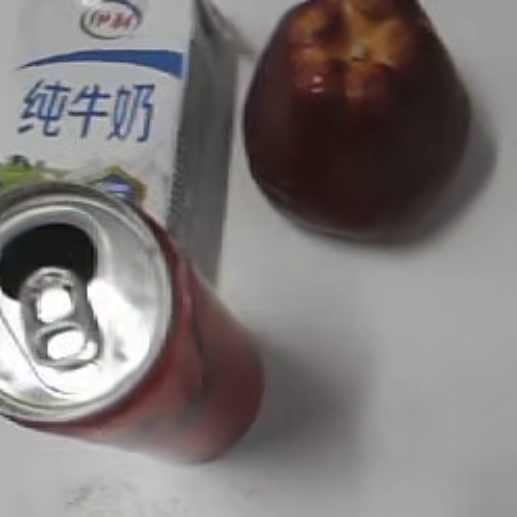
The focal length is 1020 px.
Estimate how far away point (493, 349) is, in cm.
33.8
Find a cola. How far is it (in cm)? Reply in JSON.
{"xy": [113, 337], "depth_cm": 21.7}
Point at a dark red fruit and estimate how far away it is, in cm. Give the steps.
Position in the image: (356, 106)
Edge pixels: (297, 7), (407, 226)
Size in the image = sqrt((407 - 297)^2 + (226 - 7)^2) = 245 px
Real size: about 7.5 cm
Distance from the camera = focal length * real size / size in the image = 1020 * 7.5 / 245 = 31.2 cm
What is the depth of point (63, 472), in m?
0.35
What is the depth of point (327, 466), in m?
0.34
